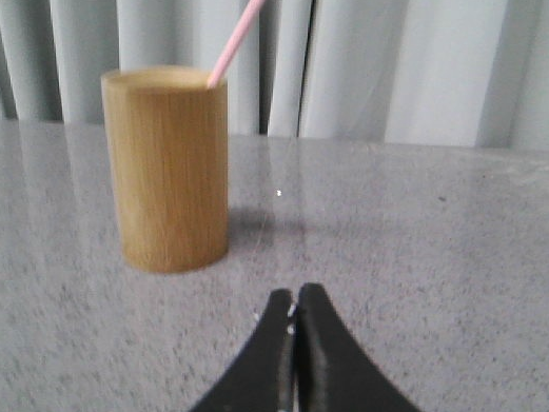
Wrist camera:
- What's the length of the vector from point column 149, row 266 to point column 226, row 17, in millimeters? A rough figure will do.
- In the real scene, point column 149, row 266 and point column 226, row 17 are separated by 393 millimetres, point to point.
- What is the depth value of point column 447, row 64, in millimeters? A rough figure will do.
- From the lens, point column 447, row 64 is about 659 millimetres away.
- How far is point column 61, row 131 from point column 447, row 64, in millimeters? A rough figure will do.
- Point column 61, row 131 and point column 447, row 64 are 515 millimetres apart.
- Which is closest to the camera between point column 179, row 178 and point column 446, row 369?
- Of point column 179, row 178 and point column 446, row 369, nearest the camera position is point column 446, row 369.
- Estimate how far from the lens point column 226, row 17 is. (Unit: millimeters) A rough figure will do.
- The camera sees point column 226, row 17 at a depth of 649 millimetres.
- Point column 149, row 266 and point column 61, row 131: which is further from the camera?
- Of point column 149, row 266 and point column 61, row 131, the more distant from the viewpoint is point column 61, row 131.
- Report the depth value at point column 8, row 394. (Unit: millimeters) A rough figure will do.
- Along the camera's viewing axis, point column 8, row 394 is 269 millimetres out.
